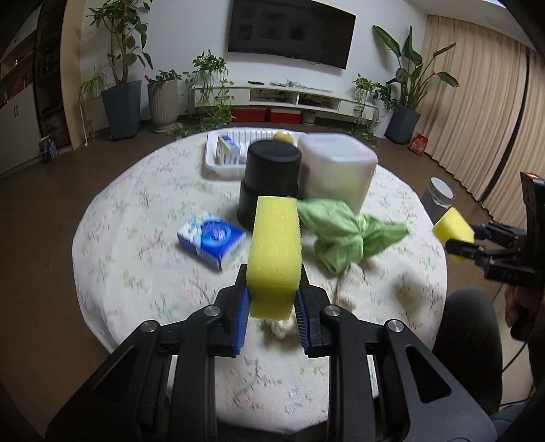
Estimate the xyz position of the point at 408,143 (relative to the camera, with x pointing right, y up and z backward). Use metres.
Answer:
(1.999, 1.064, -2.433)

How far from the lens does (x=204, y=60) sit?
1406mm

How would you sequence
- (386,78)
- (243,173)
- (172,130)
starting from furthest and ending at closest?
(386,78) → (172,130) → (243,173)

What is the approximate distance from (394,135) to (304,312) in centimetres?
297.4

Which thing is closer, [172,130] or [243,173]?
[243,173]

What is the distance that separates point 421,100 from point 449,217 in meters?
3.222

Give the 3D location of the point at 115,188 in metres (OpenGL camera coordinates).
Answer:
(-0.304, 0.057, -0.329)

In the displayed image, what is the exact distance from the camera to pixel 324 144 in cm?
26.8

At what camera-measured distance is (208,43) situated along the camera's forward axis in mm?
1448

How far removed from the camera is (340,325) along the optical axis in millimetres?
67

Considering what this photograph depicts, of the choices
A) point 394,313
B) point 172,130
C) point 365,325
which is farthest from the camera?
point 172,130

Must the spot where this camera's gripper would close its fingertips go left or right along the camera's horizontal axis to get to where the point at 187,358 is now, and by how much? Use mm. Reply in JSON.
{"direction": "left", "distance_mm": 25}

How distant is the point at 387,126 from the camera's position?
225.3 centimetres

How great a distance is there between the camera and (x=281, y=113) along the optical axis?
2.024m

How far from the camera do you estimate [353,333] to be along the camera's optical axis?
62 millimetres

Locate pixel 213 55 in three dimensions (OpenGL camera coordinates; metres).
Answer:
(-0.561, 1.593, -1.562)

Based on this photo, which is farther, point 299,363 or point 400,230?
point 400,230

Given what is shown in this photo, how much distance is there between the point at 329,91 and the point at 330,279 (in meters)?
2.445

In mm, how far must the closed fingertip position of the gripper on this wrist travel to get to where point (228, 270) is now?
128

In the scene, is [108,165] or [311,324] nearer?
[311,324]

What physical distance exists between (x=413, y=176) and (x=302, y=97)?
4.734 feet

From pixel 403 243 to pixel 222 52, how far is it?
220.6 centimetres

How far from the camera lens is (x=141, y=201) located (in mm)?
310

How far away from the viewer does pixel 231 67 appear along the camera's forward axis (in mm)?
1706

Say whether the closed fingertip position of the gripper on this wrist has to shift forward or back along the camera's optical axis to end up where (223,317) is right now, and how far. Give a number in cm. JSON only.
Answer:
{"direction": "back", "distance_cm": 5.6}

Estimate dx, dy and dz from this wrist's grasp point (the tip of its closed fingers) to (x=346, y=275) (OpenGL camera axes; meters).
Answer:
(0.091, -0.035, -0.100)

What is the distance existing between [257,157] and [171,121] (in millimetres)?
1867
